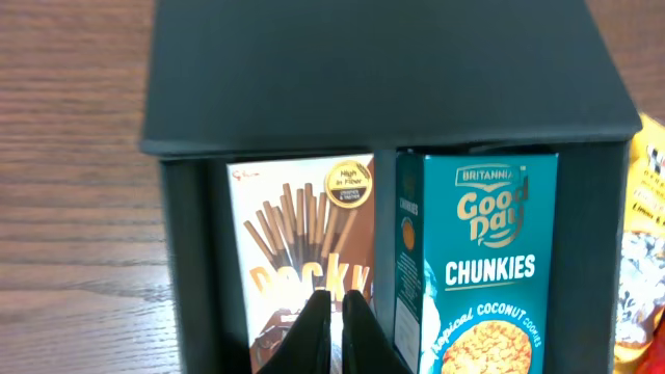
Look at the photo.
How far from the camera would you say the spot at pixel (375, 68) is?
about 13.1 centimetres
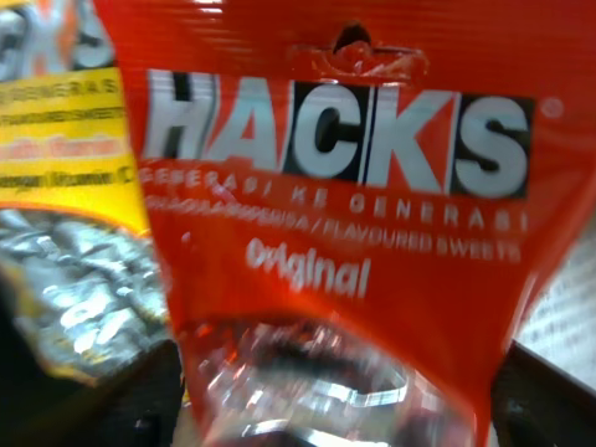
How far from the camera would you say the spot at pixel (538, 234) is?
about 7.4 centimetres
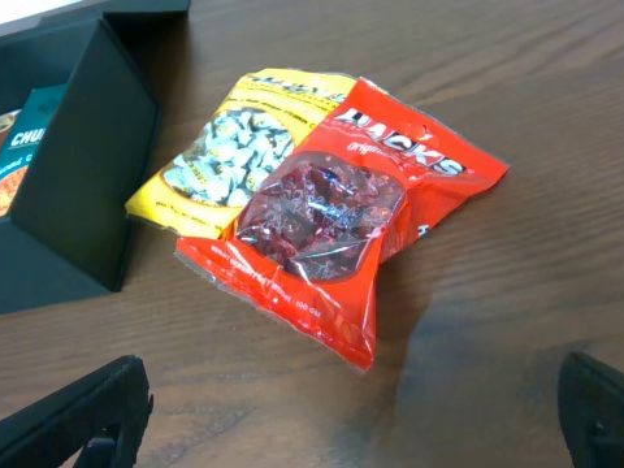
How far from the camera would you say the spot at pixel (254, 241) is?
about 20.5 centimetres
